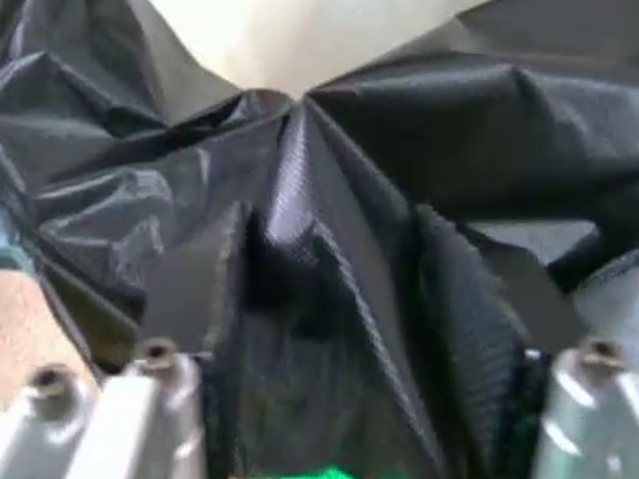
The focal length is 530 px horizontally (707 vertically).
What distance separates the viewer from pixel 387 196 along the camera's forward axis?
0.373 ft

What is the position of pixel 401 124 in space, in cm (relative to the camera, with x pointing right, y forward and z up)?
(1.7, 11.4, 1.8)

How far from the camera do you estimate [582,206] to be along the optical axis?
0.118 meters

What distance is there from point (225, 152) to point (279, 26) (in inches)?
9.18

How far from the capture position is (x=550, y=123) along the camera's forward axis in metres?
0.113

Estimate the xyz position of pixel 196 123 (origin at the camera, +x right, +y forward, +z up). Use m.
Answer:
(-0.032, 0.135, 0.023)

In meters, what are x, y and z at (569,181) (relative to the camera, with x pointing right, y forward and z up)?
(0.052, 0.116, 0.009)

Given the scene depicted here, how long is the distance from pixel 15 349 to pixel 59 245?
1.457 ft

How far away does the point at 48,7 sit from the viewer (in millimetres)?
138

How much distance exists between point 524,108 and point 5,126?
127mm

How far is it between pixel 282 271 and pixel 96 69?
0.071 meters

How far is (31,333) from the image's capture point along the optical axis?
1.645ft

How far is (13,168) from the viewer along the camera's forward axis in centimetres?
13.3

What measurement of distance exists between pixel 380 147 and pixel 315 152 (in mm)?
15

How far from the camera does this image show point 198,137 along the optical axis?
0.134 metres

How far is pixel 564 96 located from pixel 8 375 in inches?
20.98

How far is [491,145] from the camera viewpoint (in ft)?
0.377

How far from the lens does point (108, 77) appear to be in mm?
139
